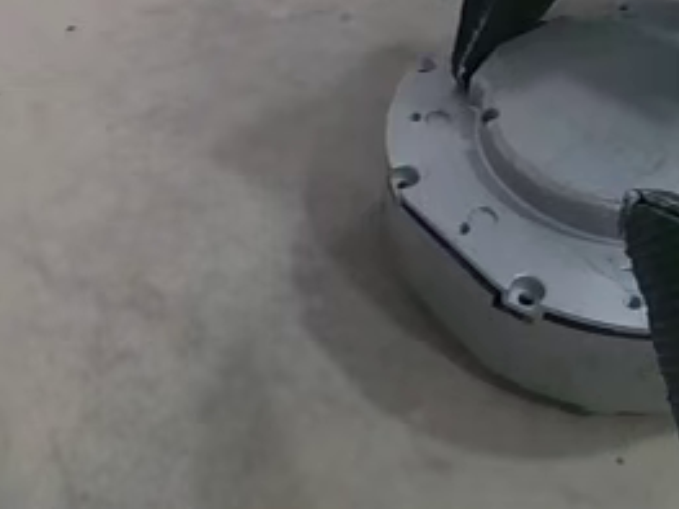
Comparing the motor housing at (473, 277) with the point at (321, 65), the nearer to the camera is the motor housing at (473, 277).
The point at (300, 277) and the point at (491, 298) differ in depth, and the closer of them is the point at (491, 298).
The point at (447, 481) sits 0.20 m from the camera.
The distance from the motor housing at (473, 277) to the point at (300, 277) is 0.05 m.
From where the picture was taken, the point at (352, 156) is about 0.25 m away.
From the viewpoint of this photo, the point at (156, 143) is 0.25 m away.
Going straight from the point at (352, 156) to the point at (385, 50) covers 0.04 m.
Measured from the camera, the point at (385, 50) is 0.27 m away.
